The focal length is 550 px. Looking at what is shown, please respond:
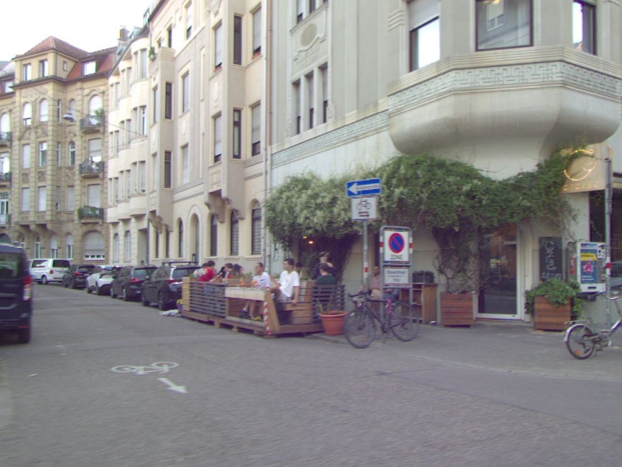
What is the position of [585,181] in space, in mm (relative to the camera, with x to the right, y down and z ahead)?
(5384, -967, 11003)

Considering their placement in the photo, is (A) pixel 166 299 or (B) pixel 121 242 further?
(B) pixel 121 242

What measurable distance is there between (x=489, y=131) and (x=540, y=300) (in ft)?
11.4

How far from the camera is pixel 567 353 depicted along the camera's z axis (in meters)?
8.29

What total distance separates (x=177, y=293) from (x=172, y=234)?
1285cm

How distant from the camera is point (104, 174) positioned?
145 feet

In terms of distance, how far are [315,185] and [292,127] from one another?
441cm

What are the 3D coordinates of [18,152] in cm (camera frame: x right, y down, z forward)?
(-2582, -677, 4713)

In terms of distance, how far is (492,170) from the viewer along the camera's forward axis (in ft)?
38.6

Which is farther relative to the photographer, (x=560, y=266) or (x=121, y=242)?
(x=121, y=242)

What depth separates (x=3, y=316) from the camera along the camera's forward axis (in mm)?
9285

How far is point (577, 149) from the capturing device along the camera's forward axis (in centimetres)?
1112

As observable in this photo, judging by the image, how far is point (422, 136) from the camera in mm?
12313

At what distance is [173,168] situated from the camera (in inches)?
1151

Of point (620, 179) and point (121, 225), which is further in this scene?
point (121, 225)

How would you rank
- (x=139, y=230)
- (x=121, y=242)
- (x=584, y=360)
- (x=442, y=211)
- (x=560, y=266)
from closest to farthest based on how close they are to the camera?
1. (x=584, y=360)
2. (x=442, y=211)
3. (x=560, y=266)
4. (x=139, y=230)
5. (x=121, y=242)

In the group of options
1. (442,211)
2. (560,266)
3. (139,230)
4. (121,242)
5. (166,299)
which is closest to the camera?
(442,211)

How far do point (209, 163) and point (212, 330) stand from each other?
1291 centimetres

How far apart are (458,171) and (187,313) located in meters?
7.97

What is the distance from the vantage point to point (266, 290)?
1098cm

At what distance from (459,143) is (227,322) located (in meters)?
6.41

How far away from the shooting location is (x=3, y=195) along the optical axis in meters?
50.2

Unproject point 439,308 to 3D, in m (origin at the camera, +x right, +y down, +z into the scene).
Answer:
(2.72, 1.54, 11.74)
